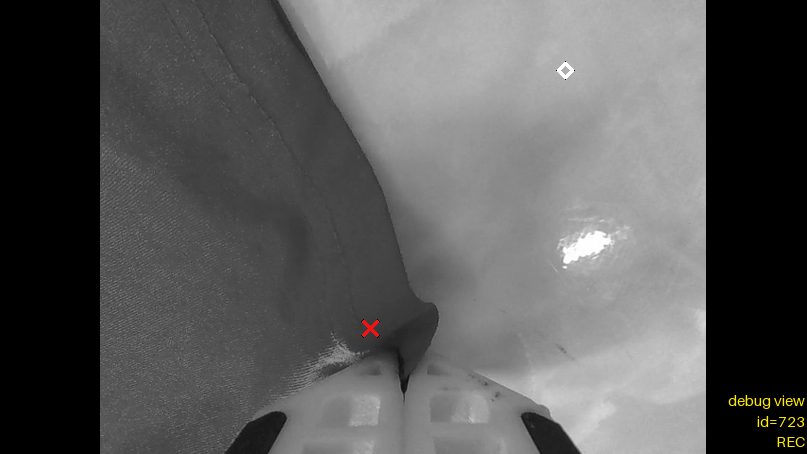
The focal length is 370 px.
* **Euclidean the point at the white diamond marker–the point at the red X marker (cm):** 7.0
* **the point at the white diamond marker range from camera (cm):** 7.1
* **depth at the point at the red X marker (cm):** 9.0
